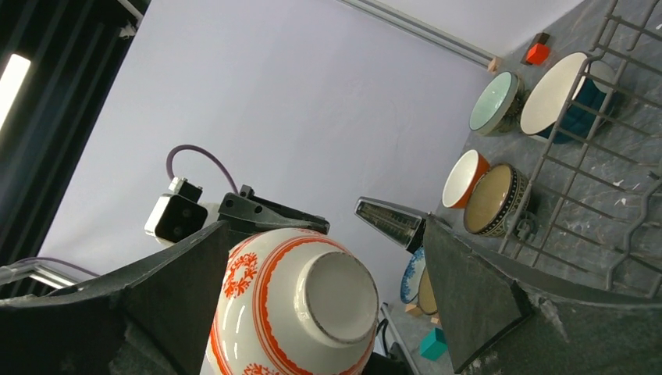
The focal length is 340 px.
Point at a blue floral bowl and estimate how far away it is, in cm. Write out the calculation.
Location: (410, 276)
Opposite edges: (405, 302), (420, 248)
Apparent size = √((420 − 405)² + (302 − 248)²) = 56 px
Real size ≈ 11.0 cm
Distance from the camera = focal length × real size ÷ apparent size = 340 × 11.0 ÷ 56 = 66.8 cm
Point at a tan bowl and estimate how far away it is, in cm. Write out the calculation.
Location: (495, 199)
Opposite edges: (470, 233), (520, 172)
Apparent size = √((520 − 470)² + (233 − 172)²) = 79 px
Real size ≈ 10.6 cm
Distance from the camera = focal length × real size ÷ apparent size = 340 × 10.6 ÷ 79 = 45.6 cm
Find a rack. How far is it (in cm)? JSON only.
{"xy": [589, 238], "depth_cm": 35.3}
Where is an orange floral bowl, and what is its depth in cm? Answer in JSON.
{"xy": [295, 318], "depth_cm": 16.7}
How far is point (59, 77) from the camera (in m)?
2.164
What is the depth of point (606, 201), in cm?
35.3
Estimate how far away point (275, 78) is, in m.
0.920
